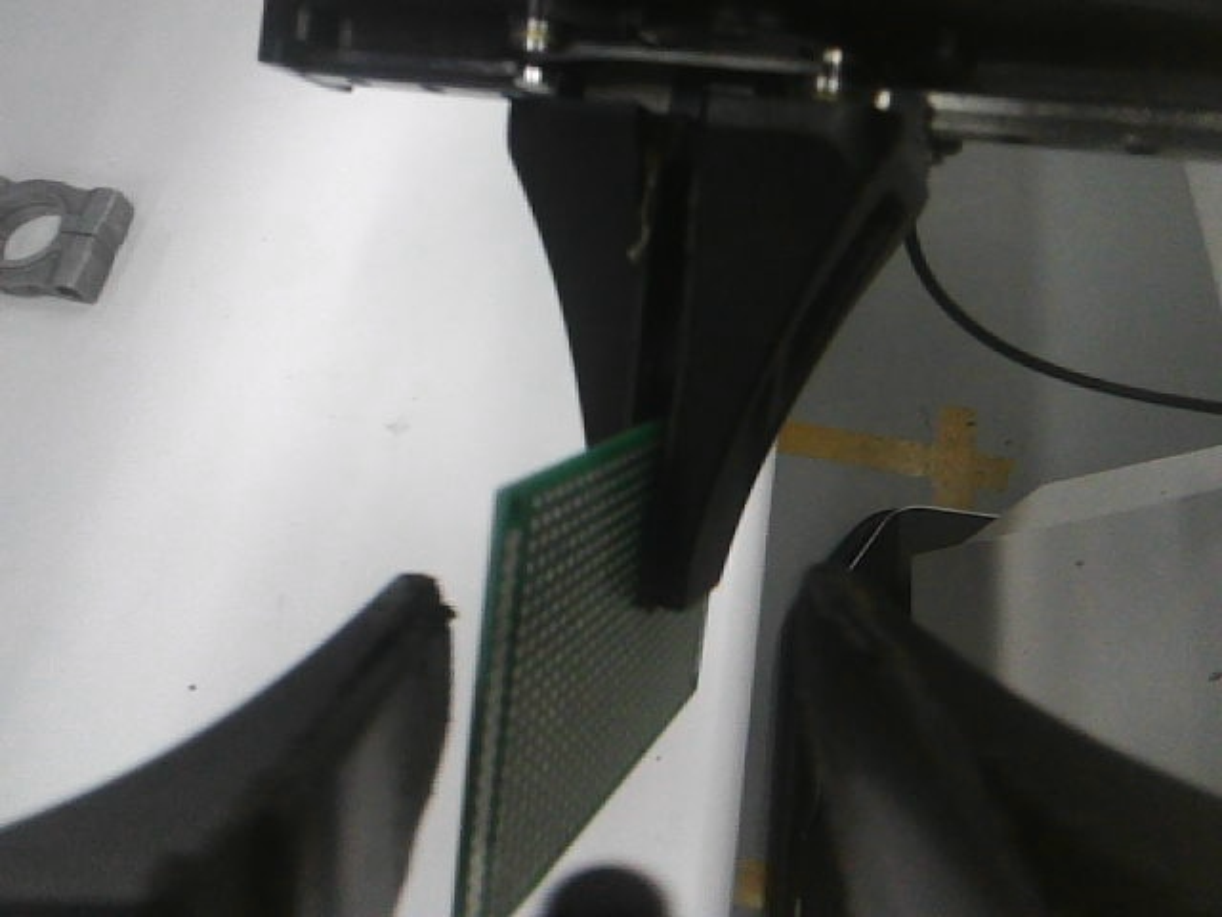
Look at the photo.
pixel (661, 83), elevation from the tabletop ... 16.7 cm
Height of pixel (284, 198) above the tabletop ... 0.0 cm
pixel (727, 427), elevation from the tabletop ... 14.5 cm
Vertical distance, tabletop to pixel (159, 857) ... 18.8 cm
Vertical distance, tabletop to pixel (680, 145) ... 16.1 cm
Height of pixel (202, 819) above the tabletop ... 18.5 cm
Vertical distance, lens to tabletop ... 25.7 cm
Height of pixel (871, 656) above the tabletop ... 15.6 cm
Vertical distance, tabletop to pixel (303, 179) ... 0.0 cm
